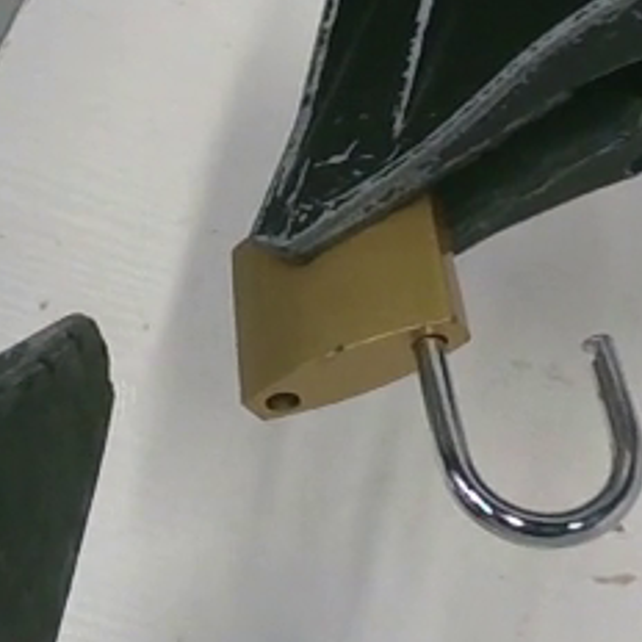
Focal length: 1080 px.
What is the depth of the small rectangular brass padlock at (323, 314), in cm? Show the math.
Actual size ≈ 4.6 cm
Edges: (240, 335), (455, 282)
Apparent size = √((455 − 240)² + (335 − 282)²) = 221 px
Depth = focal length × actual size / apparent size = 1080 × 4.6 / 221 = 22.5 cm
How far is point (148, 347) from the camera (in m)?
0.31
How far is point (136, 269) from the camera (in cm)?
31.5
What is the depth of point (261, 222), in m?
0.22
